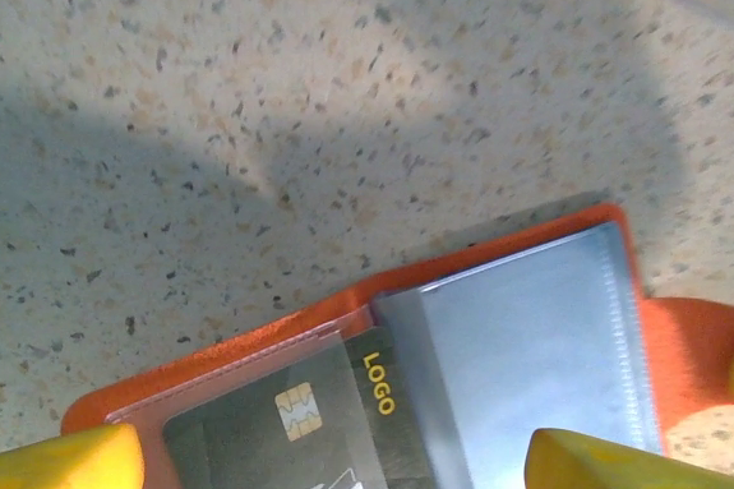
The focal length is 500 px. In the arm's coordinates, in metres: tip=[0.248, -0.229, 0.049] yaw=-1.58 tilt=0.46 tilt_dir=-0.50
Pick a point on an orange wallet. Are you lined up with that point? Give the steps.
Orange wallet: pixel (687, 332)
Going straight down, the gripper lands at: (307, 408)
Offset right in the picture ≈ 0.116 m
Offset up in the picture ≈ 0.013 m
Picture right, in the arm's axes = (cos(yaw), sin(yaw)) = (cos(-1.58), sin(-1.58)) = (-0.009, -1.000)
Picture up, in the arm's axes = (-sin(yaw), cos(yaw)) = (1.000, -0.009)
Move = offset right · picture right + offset up · picture up = 0.116 · (-0.009, -1.000) + 0.013 · (1.000, -0.009) = (0.012, -0.116) m
Target = tip + move = (0.248, -0.229) + (0.012, -0.116) = (0.260, -0.345) m
Length of the move = √(0.012² + (-0.116)²) = 0.117 m
Lined up (within 0.02 m)? 0.117 ≥ 0.02, so no
